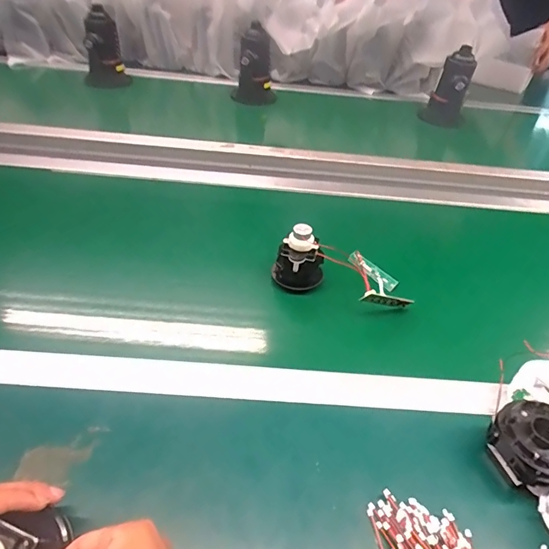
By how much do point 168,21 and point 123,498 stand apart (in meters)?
1.02

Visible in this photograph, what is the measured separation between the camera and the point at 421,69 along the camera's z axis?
45.11 inches

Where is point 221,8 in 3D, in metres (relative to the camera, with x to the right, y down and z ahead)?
(-0.126, -0.628, 1.006)

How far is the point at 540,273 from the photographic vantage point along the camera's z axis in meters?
0.76

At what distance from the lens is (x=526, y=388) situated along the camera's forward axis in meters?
0.44

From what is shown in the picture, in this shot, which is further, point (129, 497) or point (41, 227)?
point (41, 227)

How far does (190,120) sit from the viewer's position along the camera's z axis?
1.21 m

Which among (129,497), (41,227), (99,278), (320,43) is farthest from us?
(99,278)

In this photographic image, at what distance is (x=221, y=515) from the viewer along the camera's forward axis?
0.35m

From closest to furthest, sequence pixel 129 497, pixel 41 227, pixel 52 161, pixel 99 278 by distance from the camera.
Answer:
pixel 129 497, pixel 52 161, pixel 41 227, pixel 99 278

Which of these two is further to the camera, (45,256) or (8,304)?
(8,304)

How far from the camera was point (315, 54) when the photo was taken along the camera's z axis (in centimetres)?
115.0

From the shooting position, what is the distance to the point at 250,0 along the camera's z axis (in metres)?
1.01

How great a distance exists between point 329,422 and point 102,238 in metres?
0.85

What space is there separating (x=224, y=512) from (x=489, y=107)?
1.37 m

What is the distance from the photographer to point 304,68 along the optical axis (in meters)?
1.18

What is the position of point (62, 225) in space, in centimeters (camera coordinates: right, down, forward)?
(-49.7, -11.4, 99.9)

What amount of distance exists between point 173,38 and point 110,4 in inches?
5.98

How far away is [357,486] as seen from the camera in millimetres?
384

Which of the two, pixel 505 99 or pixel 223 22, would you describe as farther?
pixel 505 99

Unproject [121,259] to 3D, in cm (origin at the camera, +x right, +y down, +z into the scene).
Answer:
(-42.3, -4.2, 117.9)

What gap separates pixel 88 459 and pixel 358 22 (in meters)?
1.10

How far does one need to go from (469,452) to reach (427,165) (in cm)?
65.1
